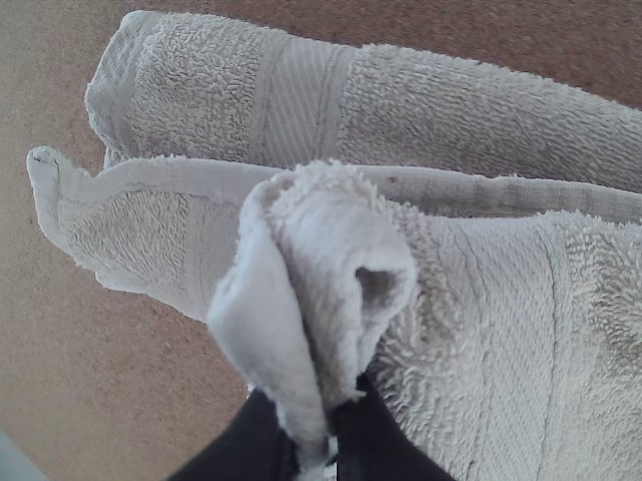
Query: How far is the surface at [511, 117] from where the picture was taken?
Result: approximately 128 millimeters
Query: Is it the surface at [464, 117] or the surface at [171, 368] that's closer to the camera?
Result: the surface at [464, 117]
Query: I'm trying to tell which is farther from the camera, the surface at [73, 440] or the surface at [555, 128].
Result: the surface at [73, 440]
Query: How much distance separates the camera from the surface at [68, 439]?
Result: approximately 249 millimeters
Query: What's the camera's distance to the surface at [394, 452]?
Result: approximately 59 millimeters
Query: How far is it from the surface at [171, 368] over to the surface at [555, 128]?
Result: approximately 168 millimeters
